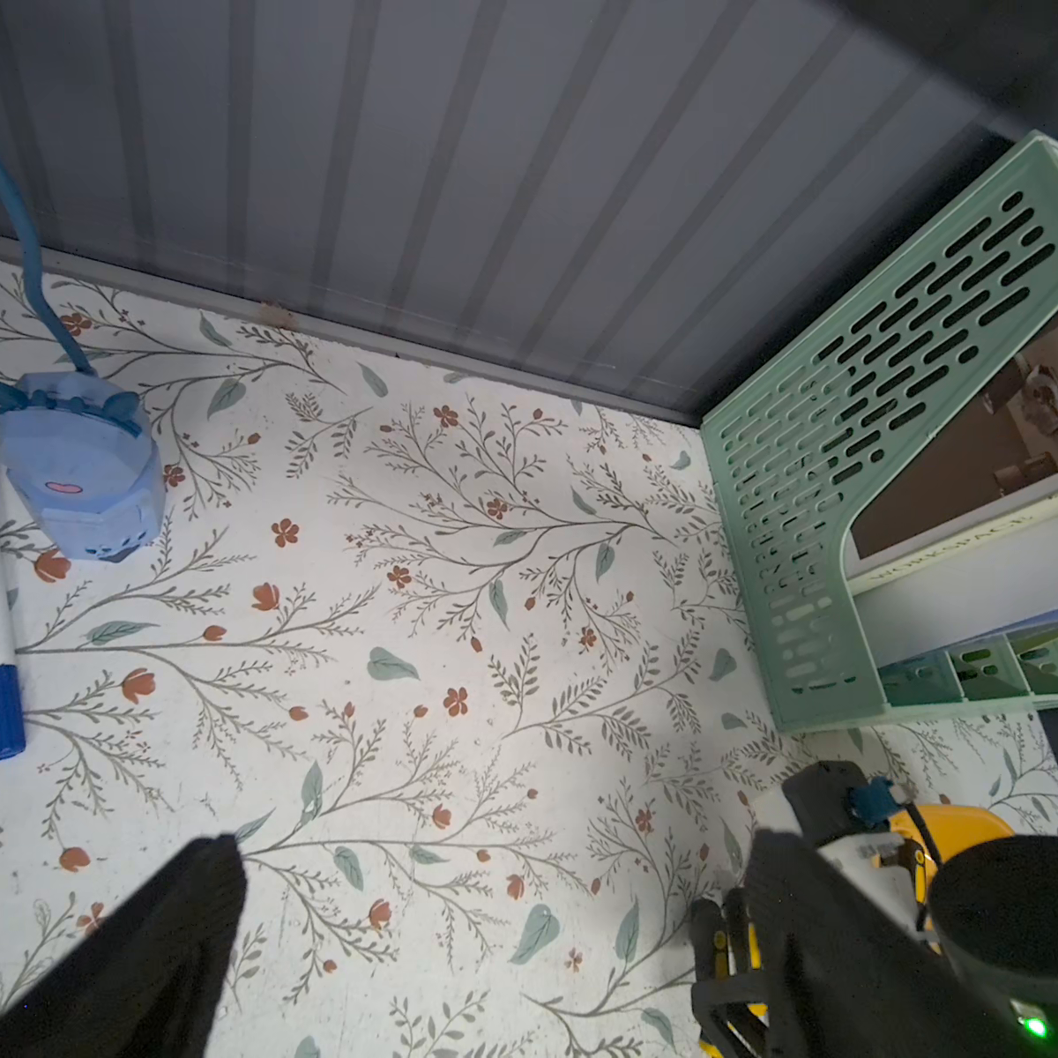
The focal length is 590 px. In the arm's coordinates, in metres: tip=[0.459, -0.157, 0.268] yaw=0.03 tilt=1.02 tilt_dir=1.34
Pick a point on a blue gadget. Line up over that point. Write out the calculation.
Blue gadget: pixel (72, 435)
Going straight down, the gripper lands at: (301, 871)
Gap right in the image ≈ -0.123 m
Gap up in the image ≈ 0.146 m
Image right, in the arm's axes = (cos(yaw), sin(yaw)) = (cos(0.03), sin(0.03)) = (1.000, 0.030)
Image up, in the arm's axes = (-sin(yaw), cos(yaw)) = (-0.030, 1.000)
Move = gap right × image right + gap up × image up = -0.123 × (1.000, 0.030) + 0.146 × (-0.030, 1.000) = (-0.127, 0.142) m
Target = tip + move = (0.459, -0.157) + (-0.127, 0.142) = (0.332, -0.015) m
Length of the move = √((-0.127)² + 0.142²) = 0.191 m
Lined up before the move (within 0.02 m)? 0.191 ≥ 0.02, so no
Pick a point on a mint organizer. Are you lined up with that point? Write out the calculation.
Mint organizer: pixel (825, 424)
Going straight down, the gripper lands at: (301, 871)
Gap right in the image ≈ 0.309 m
Gap up in the image ≈ 0.257 m
Image right, in the arm's axes = (cos(yaw), sin(yaw)) = (cos(0.03), sin(0.03)) = (1.000, 0.030)
Image up, in the arm's axes = (-sin(yaw), cos(yaw)) = (-0.030, 1.000)
Move = gap right × image right + gap up × image up = 0.309 × (1.000, 0.030) + 0.257 × (-0.030, 1.000) = (0.301, 0.266) m
Target = tip + move = (0.459, -0.157) + (0.301, 0.266) = (0.760, 0.109) m
Length of the move = √(0.301² + 0.266²) = 0.402 m
Lined up (within 0.02 m)? 0.402 ≥ 0.02, so no
